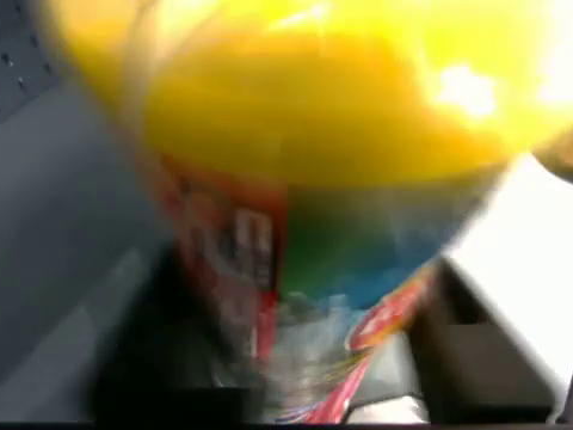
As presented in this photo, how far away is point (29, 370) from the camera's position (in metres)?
0.202

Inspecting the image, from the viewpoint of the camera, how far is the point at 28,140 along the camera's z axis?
0.906 feet

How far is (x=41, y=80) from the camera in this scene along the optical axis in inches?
11.66

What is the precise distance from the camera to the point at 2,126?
0.280 m

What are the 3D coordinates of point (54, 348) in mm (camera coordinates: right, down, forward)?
(-130, 74, 209)

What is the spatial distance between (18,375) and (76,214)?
0.101m

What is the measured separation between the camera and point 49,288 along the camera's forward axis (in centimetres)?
22.5

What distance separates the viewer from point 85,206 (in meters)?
0.255

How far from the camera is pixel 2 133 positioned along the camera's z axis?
0.276m

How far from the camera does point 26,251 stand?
23.6cm

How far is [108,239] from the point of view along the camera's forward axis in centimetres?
24.4

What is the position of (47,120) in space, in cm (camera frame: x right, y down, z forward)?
(-18.2, -7.2, 28.7)

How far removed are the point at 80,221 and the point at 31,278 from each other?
45mm

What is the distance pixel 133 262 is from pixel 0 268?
0.263 ft

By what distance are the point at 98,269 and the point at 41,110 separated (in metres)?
0.147

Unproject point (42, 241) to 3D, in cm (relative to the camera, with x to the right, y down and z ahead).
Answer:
(-15.6, 1.7, 24.0)

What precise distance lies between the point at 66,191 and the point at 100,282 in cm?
7.4
